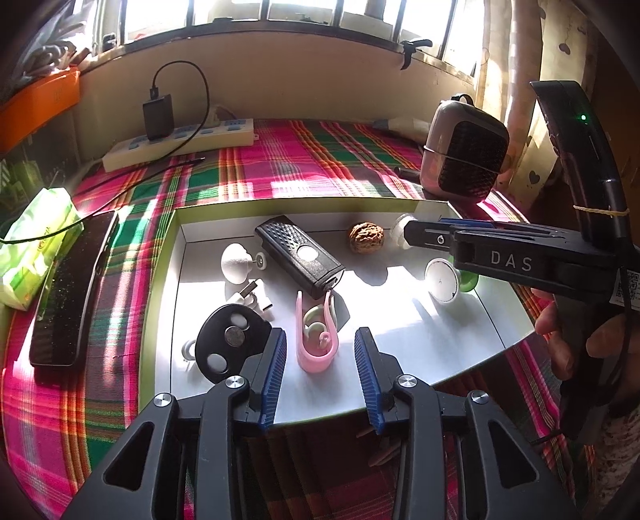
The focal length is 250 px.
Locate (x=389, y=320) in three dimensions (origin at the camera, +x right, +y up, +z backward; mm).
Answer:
(47, -33, -161)

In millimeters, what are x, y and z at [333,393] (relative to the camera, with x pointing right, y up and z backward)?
(8, -67, -125)

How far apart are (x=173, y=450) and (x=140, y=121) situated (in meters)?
0.524

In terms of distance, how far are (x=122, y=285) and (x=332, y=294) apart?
164 millimetres

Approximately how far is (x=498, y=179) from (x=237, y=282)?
528 mm

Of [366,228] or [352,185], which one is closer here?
[366,228]

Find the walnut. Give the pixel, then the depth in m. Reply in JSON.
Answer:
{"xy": [366, 236], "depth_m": 0.179}

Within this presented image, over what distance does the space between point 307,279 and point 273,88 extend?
1.407ft

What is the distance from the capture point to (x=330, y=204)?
0.189 meters

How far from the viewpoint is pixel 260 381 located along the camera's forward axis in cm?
7.8

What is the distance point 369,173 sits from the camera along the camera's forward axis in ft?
0.972

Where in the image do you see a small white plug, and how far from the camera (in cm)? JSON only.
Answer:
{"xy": [250, 296], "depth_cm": 15.1}

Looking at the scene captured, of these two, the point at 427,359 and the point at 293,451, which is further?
the point at 427,359

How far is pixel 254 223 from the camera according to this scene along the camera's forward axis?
183 millimetres

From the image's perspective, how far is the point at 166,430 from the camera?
0.050m

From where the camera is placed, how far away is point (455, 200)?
0.289m

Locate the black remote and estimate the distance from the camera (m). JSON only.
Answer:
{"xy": [300, 256], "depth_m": 0.157}

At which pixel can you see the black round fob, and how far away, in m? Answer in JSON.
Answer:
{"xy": [225, 343], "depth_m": 0.112}

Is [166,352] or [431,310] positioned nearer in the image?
[166,352]

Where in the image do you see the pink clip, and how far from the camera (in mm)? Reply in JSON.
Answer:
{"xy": [315, 340], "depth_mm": 132}

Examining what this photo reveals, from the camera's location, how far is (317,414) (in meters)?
0.116

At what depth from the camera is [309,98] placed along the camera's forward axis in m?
0.409
